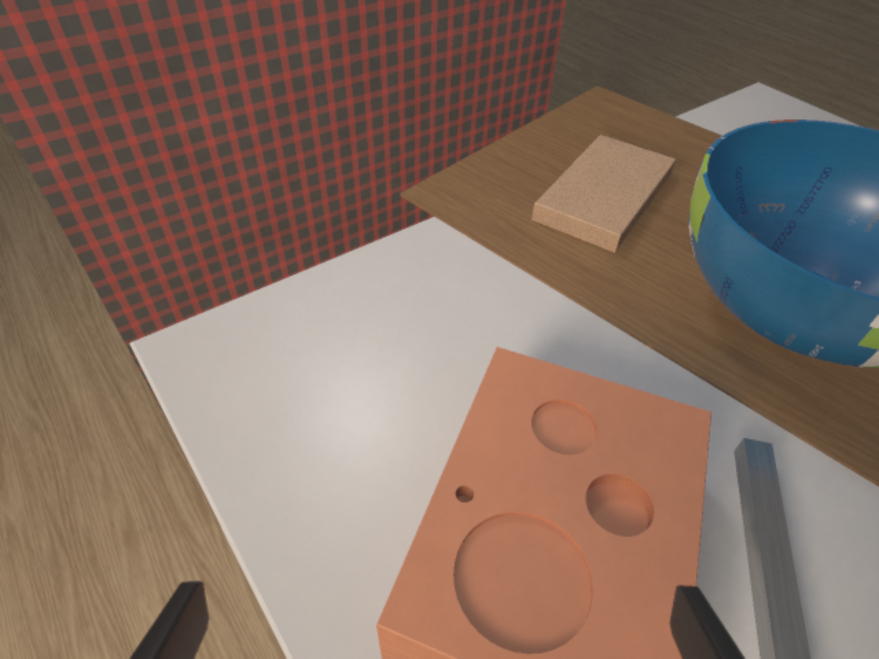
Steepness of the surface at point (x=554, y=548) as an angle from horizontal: 0 deg
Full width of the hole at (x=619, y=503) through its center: 2.7 cm
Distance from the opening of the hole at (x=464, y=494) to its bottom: 0.9 cm
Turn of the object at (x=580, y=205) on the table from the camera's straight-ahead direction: 32 deg
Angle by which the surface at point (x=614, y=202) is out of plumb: 90 deg
